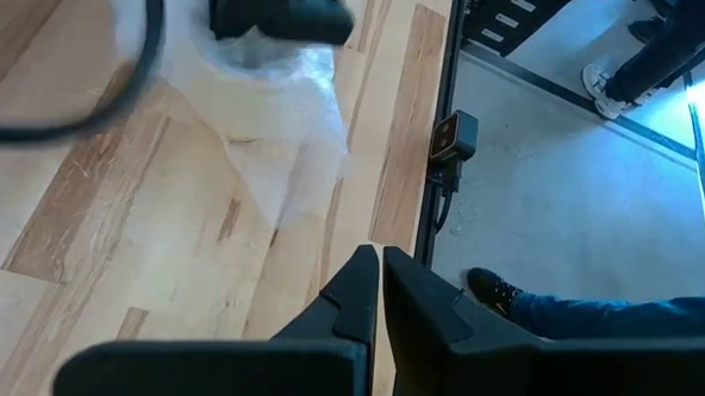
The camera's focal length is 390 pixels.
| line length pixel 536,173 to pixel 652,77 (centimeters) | 66.6 |
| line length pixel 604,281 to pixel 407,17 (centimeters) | 151.5 |
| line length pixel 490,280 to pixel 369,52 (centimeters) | 105.4 |
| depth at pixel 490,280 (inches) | 51.1 |
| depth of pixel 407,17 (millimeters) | 491 |
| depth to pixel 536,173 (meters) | 1.602 |
